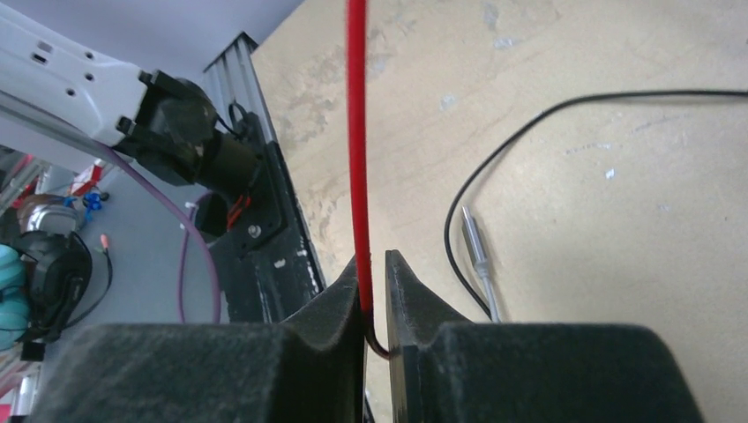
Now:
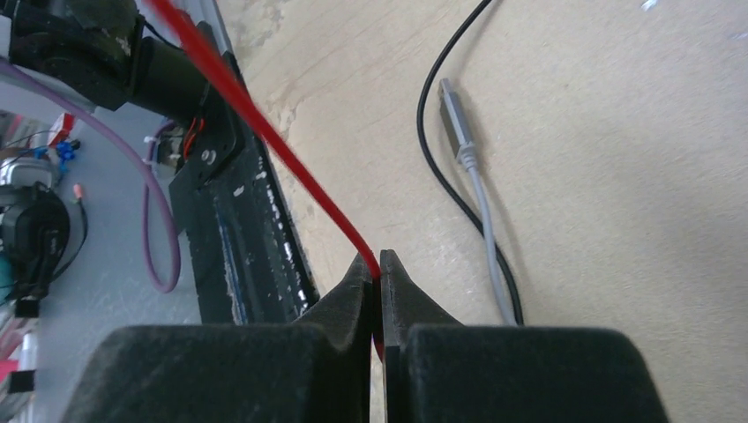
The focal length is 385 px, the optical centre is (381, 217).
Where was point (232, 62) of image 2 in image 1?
[277, 150]
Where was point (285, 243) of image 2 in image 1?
hidden
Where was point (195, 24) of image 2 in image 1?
[246, 113]
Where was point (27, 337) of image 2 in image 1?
[26, 380]
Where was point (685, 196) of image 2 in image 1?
[634, 311]
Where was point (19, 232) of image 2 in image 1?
[49, 277]
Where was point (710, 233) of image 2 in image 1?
hidden
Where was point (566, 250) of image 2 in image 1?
hidden
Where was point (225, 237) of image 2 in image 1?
[265, 302]
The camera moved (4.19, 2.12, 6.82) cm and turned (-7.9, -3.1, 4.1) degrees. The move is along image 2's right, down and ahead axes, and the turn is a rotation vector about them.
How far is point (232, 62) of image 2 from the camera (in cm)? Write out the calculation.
Match in image 1: (277, 150)
Lens distortion: small
Without the rotation = (277, 150) rotated by (7.9, 3.1, -4.1) degrees = (290, 102)
Shift in x = 290 - 232 = 58 px
Pixels from centre = 290 - 381 = -91 px
Depth = (focal length · move right - pixels from centre · move ahead) / shift = (385 · 4.19 - (-91) · 6.82) / 58 = (1613.15 - (-620.62)) / 58 = 2233.77 / 58 = 38.5 cm
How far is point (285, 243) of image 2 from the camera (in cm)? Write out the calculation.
Match in image 1: hidden, so can't triangulate
Depth ≈ 27.8 cm
